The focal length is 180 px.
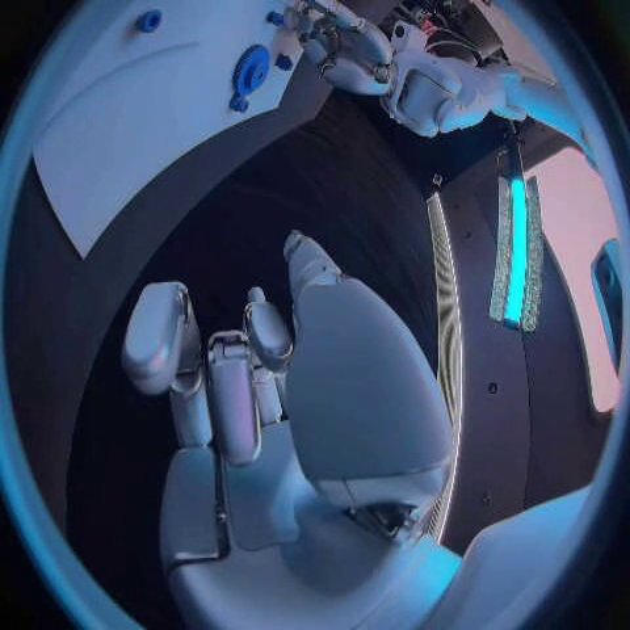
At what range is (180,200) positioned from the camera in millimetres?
213

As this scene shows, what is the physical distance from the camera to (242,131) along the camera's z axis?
24.7 centimetres

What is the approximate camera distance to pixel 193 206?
10.47 inches

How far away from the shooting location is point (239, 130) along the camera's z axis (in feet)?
0.778

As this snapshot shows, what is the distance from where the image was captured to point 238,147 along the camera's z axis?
27.8cm

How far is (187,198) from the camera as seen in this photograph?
0.230m

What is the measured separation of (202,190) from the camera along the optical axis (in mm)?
265

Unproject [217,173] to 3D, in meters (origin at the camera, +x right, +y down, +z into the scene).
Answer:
(-0.180, -0.218, 0.275)

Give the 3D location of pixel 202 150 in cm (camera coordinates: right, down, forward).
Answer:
(-15.6, -19.1, 18.7)

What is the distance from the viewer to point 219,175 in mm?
290

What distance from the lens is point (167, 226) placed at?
21.8cm
